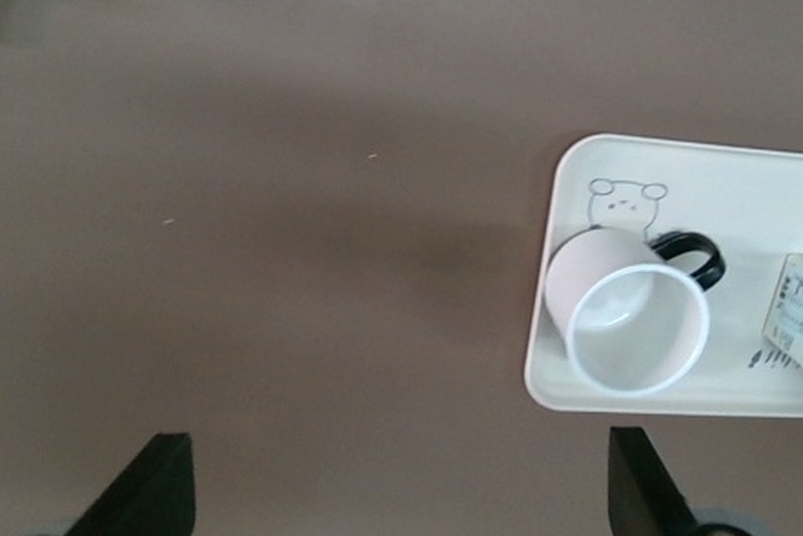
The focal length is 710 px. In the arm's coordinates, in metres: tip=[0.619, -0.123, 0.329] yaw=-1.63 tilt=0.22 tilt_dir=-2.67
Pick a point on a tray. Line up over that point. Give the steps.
Tray: at (736, 170)
Going straight down, the gripper lands at: (379, 137)
Gap right in the picture: about 0.264 m
Gap up in the picture: about -0.036 m
Picture right, in the arm's axes = (cos(yaw), sin(yaw)) = (cos(-1.63), sin(-1.63)) = (-0.059, -0.998)
Picture up, in the arm's axes = (-sin(yaw), cos(yaw)) = (0.998, -0.059)
Move = gap right * picture right + gap up * picture up = 0.264 * (-0.059, -0.998) + (-0.036) * (0.998, -0.059) = (-0.052, -0.261) m
New position = tip + move = (0.619, -0.123) + (-0.052, -0.261) = (0.567, -0.384) m
Length of the move = sqrt((-0.052)^2 + (-0.261)^2) = 0.266 m
Lined up to begin with (within 0.02 m)? 0.266 >= 0.02, so no
